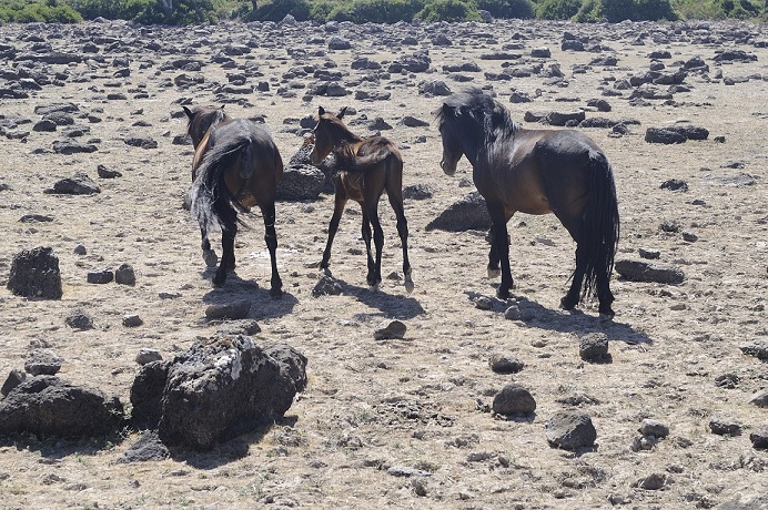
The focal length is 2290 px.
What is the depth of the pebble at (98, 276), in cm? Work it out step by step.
Edge pixels: (86, 277), (113, 276)
Actual size ≈ 25.7 cm
Apparent size = sqrt((113 - 86)^2 + (277 - 276)^2) = 27 px
Distance from the camera = focal length * actual size / apparent size = 2290 * 25.7 / 27 = 2179.7 cm
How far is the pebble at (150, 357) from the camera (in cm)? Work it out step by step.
Edge pixels: (135, 359), (160, 352)
Actual size ≈ 19.0 cm
Apparent size = sqrt((160 - 135)^2 + (359 - 352)^2) = 26 px
Distance from the camera = focal length * actual size / apparent size = 2290 * 19.0 / 26 = 1673.5 cm
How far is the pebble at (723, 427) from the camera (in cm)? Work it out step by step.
Edge pixels: (708, 425), (741, 431)
Actual size ≈ 20.8 cm
Apparent size = sqrt((741 - 708)^2 + (431 - 425)^2) = 34 px
Distance from the camera = focal length * actual size / apparent size = 2290 * 20.8 / 34 = 1400.9 cm
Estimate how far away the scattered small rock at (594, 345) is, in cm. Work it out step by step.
Edge pixels: (578, 347), (608, 347)
Actual size ≈ 22.7 cm
Apparent size = 608 - 578 = 30 px
Distance from the camera = focal length * actual size / apparent size = 2290 * 22.7 / 30 = 1732.8 cm
